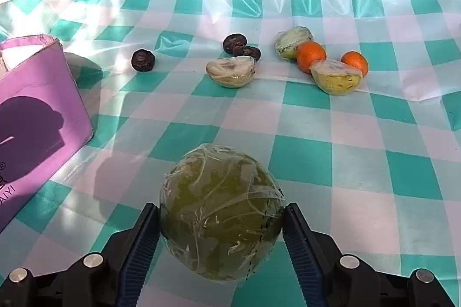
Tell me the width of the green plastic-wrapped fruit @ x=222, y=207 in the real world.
Roughly 0.053 m.
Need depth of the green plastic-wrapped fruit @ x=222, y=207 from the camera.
Roughly 0.096 m.
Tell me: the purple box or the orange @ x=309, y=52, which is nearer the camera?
The purple box.
